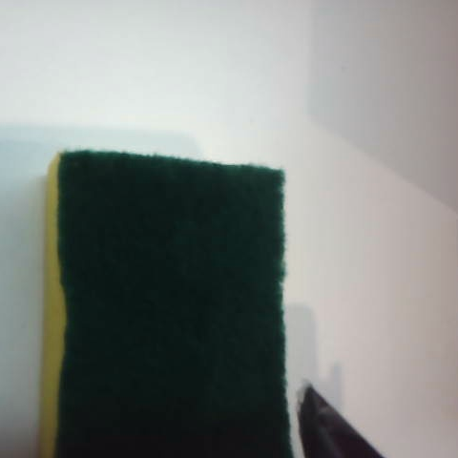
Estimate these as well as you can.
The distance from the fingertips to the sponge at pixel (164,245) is 40 mm.
